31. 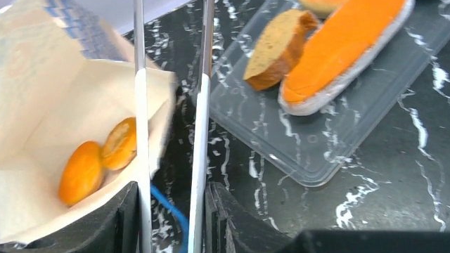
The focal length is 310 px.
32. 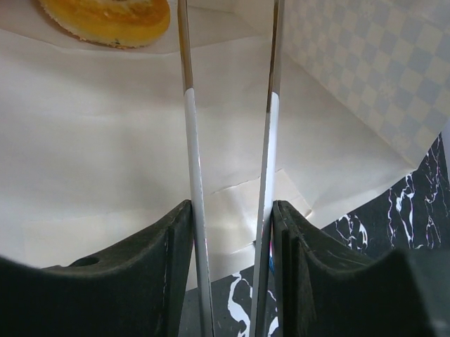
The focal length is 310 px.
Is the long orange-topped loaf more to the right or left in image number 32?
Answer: left
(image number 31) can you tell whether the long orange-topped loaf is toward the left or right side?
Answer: right
